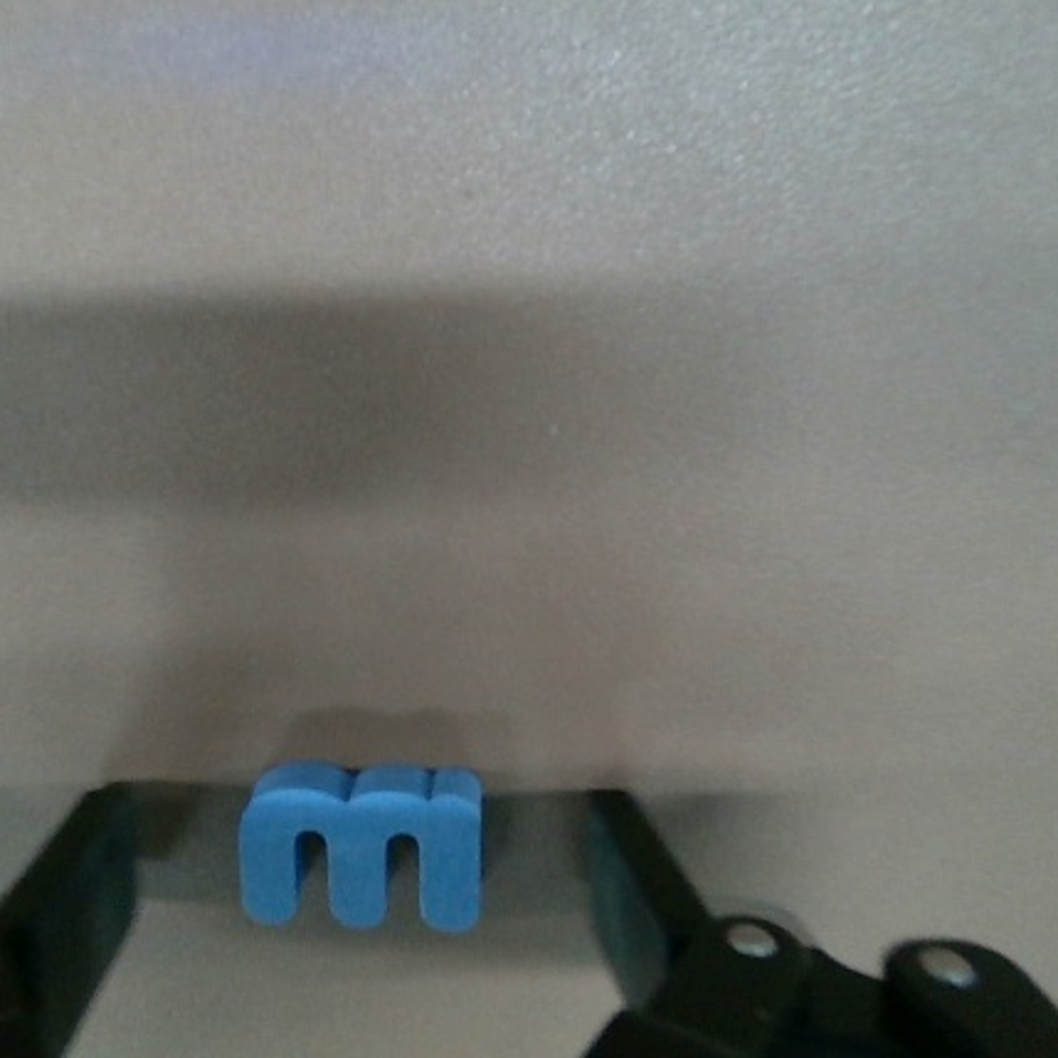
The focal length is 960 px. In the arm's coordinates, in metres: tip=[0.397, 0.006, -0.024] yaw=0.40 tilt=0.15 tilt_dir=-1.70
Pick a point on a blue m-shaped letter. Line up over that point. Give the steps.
Blue m-shaped letter: at (356, 812)
Spot straight below the gripper: (362, 817)
Offset right in the picture: about 0.004 m
Offset up in the picture: about 0.019 m
Picture right, in the arm's axes = (cos(yaw), sin(yaw)) = (cos(0.40), sin(0.40)) = (0.921, 0.389)
Picture up, in the arm's axes = (-sin(yaw), cos(yaw)) = (-0.389, 0.921)
Move = offset right * picture right + offset up * picture up = 0.004 * (0.921, 0.389) + 0.019 * (-0.389, 0.921) = (-0.004, 0.019) m
Goal = tip + move = (0.397, 0.006) + (-0.004, 0.019) = (0.393, 0.025) m
Distance to move = sqrt((-0.004)^2 + 0.019^2) = 0.019 m
Lined up before moving (within 0.02 m)? 0.019 < 0.02, so yes
